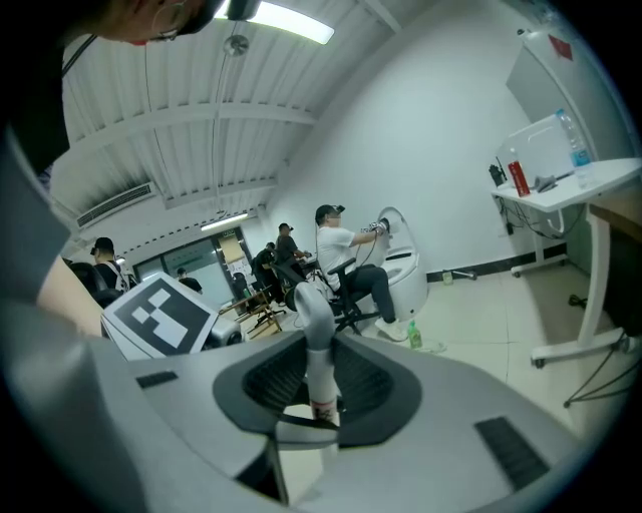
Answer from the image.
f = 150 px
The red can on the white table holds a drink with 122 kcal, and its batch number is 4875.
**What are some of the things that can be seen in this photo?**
There are several people in caps, an office chair, a white table, a red can, a clear bottle, a green bottle and a black-and-white square marker.

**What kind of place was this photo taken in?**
An indoor workspace with white walls and a tiled floor

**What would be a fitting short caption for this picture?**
Fisheye view of people working in a white room

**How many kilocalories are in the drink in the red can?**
The drink in the red can has 122 kcal.

**Say which is more distant from the camera: the green bottle located at (x=413, y=336) or the point located at (x=401, y=262).**
Depth comparison of the green bottle located at (x=413, y=336) and the point located at (x=401, y=262): the farther is the point located at (x=401, y=262).

